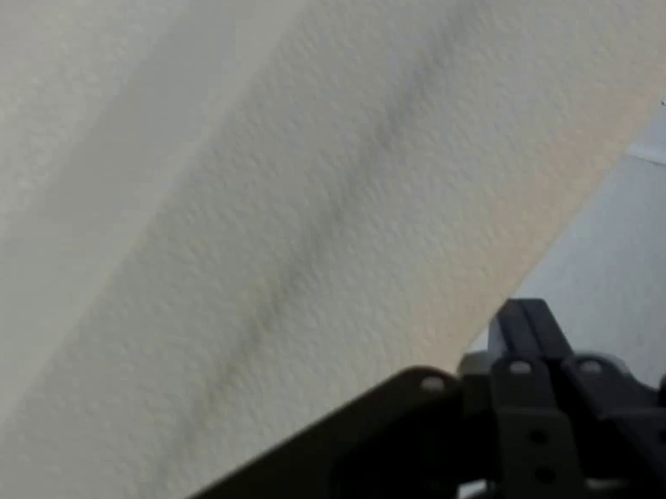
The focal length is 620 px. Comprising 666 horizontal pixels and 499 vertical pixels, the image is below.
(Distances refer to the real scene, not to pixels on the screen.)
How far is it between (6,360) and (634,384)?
163 millimetres

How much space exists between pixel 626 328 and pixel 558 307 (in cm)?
3.0

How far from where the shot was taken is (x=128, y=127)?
0.621ft

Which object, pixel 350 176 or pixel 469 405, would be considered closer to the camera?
pixel 469 405

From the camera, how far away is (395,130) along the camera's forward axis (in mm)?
179

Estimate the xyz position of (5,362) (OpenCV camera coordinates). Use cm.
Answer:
(-9.0, 3.2, 18.3)

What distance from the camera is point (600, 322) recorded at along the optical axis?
225 mm

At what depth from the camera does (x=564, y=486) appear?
0.269 ft

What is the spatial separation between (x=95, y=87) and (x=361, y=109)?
0.08 metres

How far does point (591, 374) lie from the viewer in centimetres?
11.9

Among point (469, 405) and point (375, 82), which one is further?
point (375, 82)

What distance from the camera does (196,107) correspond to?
0.19m

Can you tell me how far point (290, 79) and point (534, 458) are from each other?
13.1 cm

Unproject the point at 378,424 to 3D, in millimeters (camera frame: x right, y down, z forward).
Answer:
(8, 30, 106)

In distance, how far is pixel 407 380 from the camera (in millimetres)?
119

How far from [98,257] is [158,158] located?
3.3 cm

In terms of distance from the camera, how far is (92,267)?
0.605 ft

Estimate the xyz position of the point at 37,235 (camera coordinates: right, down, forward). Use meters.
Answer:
(-0.083, -0.004, 0.188)

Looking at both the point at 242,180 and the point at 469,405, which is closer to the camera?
the point at 469,405

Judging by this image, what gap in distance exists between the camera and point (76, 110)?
0.632 ft
